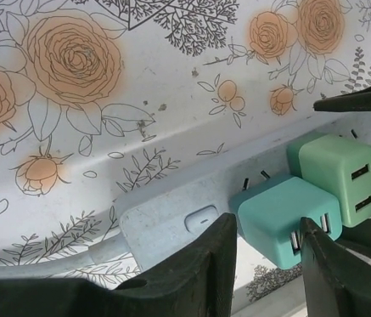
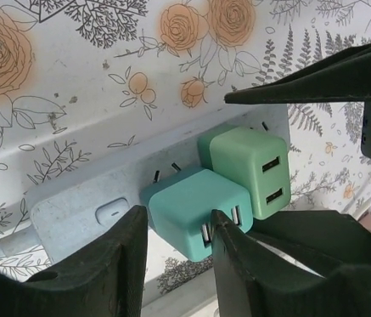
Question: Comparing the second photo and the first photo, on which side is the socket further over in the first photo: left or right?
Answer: right

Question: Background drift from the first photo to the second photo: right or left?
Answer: left

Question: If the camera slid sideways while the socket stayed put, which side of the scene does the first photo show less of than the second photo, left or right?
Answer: right

